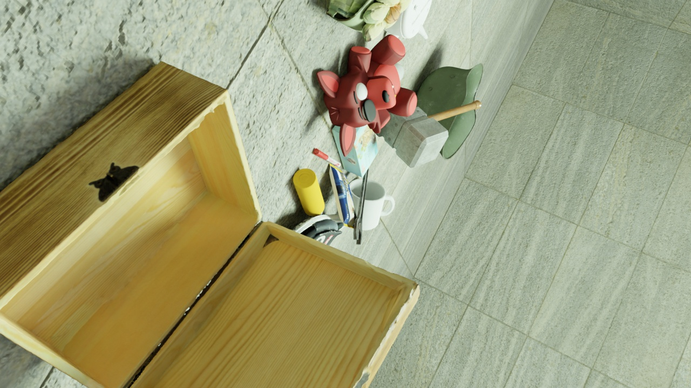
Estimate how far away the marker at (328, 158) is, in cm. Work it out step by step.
Edge pixels: (312, 149), (340, 167)
Real span parallel to the image plane ≈ 6.5 cm
Span in pixels = √((340 − 312)² + (167 − 149)²) = 33 px
Focal length ≈ 500 px
Depth = focal length × real span / span in pixels = 500 × 6.5 / 33 = 98.5 cm
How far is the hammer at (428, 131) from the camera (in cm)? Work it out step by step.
Edge pixels: (386, 134), (480, 107)
Real span parallel to the image plane ≈ 22.1 cm
Span in pixels = √((480 − 386)² + (134 − 107)²) = 98 px
Depth = focal length × real span / span in pixels = 500 × 22.1 / 98 = 112.8 cm
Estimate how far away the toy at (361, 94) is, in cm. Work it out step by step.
Edge pixels: (351, 47), (380, 132)
Real span parallel to the image plane ≈ 16.0 cm
Span in pixels = √((380 − 351)² + (132 − 47)²) = 90 px
Depth = focal length × real span / span in pixels = 500 × 16.0 / 90 = 88.9 cm
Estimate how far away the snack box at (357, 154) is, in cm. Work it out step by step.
Edge pixels: (360, 126), (360, 177)
Real span parallel to the image plane ≈ 10.5 cm
Span in pixels = 177 − 126 = 51 px
Depth = focal length × real span / span in pixels = 500 × 10.5 / 51 = 102.9 cm
